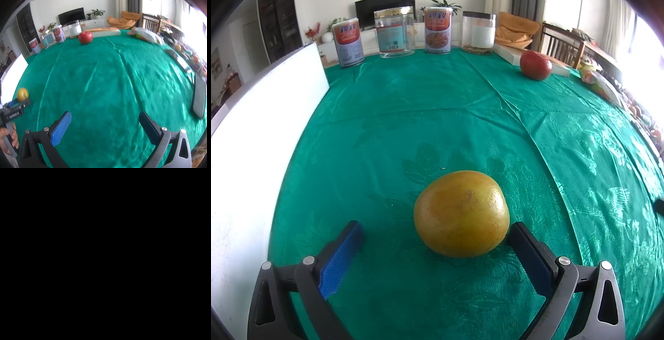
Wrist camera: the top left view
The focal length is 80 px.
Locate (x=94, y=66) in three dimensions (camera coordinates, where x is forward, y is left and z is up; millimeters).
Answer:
(214, 26, 64)

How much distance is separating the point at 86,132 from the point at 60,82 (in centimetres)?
14.7

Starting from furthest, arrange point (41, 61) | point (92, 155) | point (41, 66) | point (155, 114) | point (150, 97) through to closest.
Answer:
point (41, 61)
point (41, 66)
point (150, 97)
point (155, 114)
point (92, 155)

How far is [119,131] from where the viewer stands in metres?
0.12

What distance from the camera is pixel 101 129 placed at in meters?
0.12

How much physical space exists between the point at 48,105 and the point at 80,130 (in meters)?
0.10

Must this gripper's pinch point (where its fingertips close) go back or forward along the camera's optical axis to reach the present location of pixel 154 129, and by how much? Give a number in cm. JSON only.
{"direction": "back", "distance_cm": 6.5}

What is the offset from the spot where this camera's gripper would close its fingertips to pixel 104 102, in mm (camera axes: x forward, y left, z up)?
(23, 1, 11)

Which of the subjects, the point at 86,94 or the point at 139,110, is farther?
the point at 86,94

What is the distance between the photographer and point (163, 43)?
0.29 meters

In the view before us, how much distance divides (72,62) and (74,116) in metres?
0.18

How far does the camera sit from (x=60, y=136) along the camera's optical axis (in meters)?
0.07

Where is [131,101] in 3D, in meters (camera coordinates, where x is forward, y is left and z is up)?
(0.149, -0.054, -0.023)

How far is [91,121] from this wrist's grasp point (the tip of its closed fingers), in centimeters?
3.2

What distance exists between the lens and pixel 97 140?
0.373 ft

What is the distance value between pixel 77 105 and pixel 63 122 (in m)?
0.07

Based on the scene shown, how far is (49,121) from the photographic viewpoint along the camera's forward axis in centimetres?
13.2

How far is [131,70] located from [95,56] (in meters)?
0.12

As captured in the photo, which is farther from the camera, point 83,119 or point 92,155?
point 83,119

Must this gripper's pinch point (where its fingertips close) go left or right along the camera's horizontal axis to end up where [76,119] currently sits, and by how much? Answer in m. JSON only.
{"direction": "left", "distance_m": 0.053}

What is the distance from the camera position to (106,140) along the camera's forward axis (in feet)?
0.37

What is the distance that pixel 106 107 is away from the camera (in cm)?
14.6

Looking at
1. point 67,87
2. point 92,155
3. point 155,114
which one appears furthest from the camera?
point 67,87

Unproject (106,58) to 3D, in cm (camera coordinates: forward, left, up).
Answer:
(23.0, -0.8, 9.3)

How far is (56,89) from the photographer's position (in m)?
0.18

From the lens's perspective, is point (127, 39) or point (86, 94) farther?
point (127, 39)

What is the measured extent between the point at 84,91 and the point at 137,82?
0.397 feet
